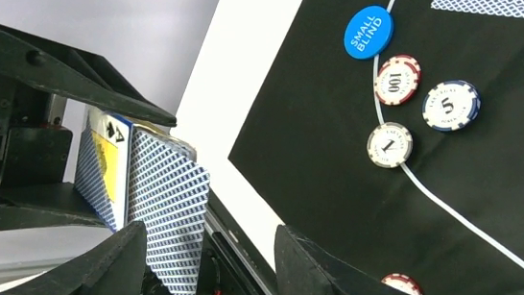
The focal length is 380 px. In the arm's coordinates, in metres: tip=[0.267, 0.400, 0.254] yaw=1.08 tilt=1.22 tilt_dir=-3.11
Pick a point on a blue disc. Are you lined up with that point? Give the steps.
Blue disc: at (369, 28)
Going straight down, the gripper lands at: (210, 230)
Offset right in the picture: about -0.070 m (measured parallel to the ground, though from here the point appears right of the landing spot)
Offset up in the picture: about 0.187 m
Picture right, in the arm's axes = (cos(yaw), sin(yaw)) = (cos(1.08), sin(1.08)) = (0.471, 0.882)
Picture up, in the arm's axes = (-sin(yaw), cos(yaw)) = (-0.882, 0.471)
Move = offset right * picture right + offset up * picture up = -0.070 * (0.471, 0.882) + 0.187 * (-0.882, 0.471) = (-0.198, 0.026) m
Target = tip + move = (0.267, 0.400) + (-0.198, 0.026) = (0.069, 0.426) m
Length of the move = sqrt((-0.198)^2 + 0.026^2) = 0.200 m
Lined up (within 0.02 m)? 0.200 >= 0.02, so no
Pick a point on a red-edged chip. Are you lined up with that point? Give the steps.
Red-edged chip: at (397, 79)
Going straight down, the gripper lands at: (210, 230)
Offset right in the picture: about -0.044 m (measured parallel to the ground, though from here the point appears right of the landing spot)
Offset up in the picture: about 0.129 m
Picture right, in the arm's axes = (cos(yaw), sin(yaw)) = (cos(1.08), sin(1.08)) = (0.471, 0.882)
Picture up, in the arm's axes = (-sin(yaw), cos(yaw)) = (-0.882, 0.471)
Move = offset right * picture right + offset up * picture up = -0.044 * (0.471, 0.882) + 0.129 * (-0.882, 0.471) = (-0.135, 0.022) m
Target = tip + move = (0.267, 0.400) + (-0.135, 0.022) = (0.132, 0.422) m
Length of the move = sqrt((-0.135)^2 + 0.022^2) = 0.137 m
Lined up (within 0.02 m)? 0.137 >= 0.02, so no
